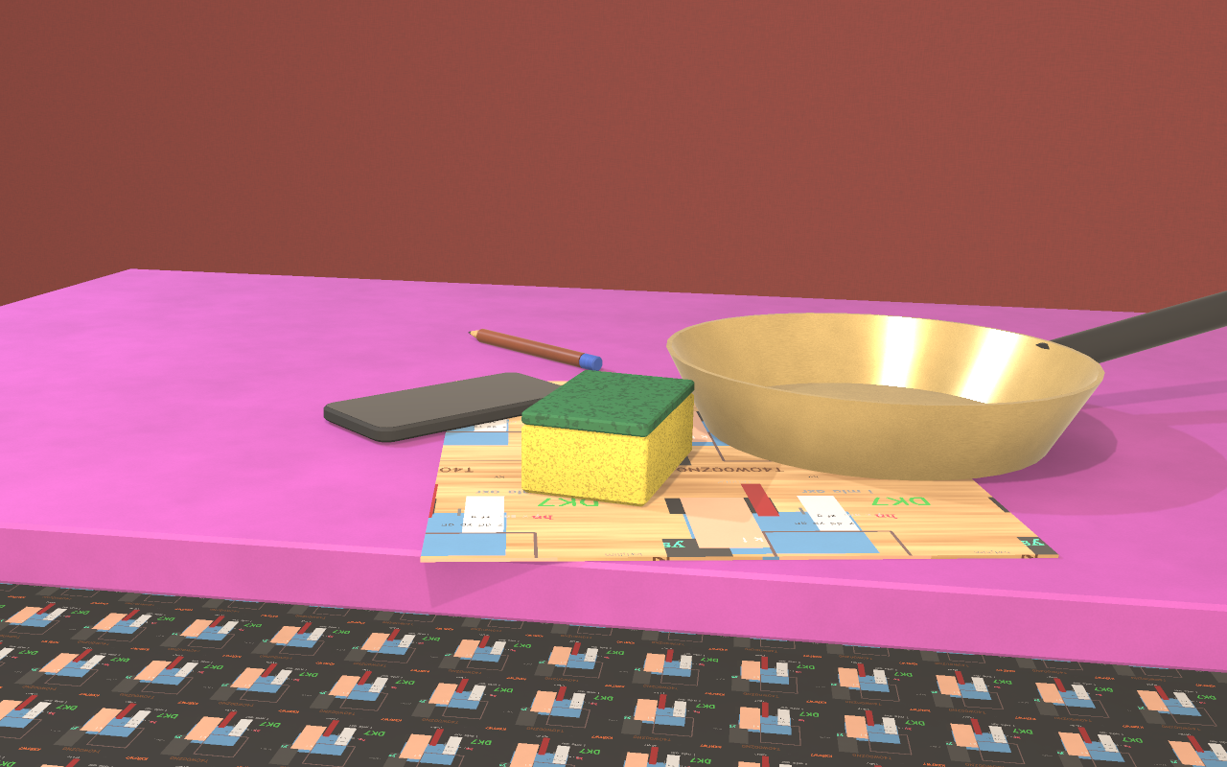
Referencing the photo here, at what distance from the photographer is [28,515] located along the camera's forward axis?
1.759ft

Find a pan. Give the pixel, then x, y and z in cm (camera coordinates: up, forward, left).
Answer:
(910, 376), at (0.5, 78.5, -19.1)

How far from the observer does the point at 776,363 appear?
0.79 m

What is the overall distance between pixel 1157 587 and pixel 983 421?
0.12 m

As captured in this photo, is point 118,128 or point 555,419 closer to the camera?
point 555,419

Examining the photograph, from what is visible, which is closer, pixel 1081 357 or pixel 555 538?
pixel 555 538

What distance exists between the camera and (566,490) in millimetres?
569

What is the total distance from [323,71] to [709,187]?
4.318ft

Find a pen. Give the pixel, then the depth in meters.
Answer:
(539, 349), 0.861 meters

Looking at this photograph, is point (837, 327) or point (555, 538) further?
point (837, 327)

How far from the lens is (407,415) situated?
67.3cm

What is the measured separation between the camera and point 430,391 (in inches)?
28.59

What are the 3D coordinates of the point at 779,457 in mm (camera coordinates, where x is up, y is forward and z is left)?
(-38, 628, -86)

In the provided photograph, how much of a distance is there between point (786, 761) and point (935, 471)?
1485mm

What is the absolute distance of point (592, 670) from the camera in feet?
7.42

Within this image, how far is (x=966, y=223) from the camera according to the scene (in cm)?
315.3

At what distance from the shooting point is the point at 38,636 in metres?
2.35

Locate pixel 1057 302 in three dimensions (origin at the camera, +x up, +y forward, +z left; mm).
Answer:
(206, 3106, -1130)

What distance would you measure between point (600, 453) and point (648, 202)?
297.7 cm
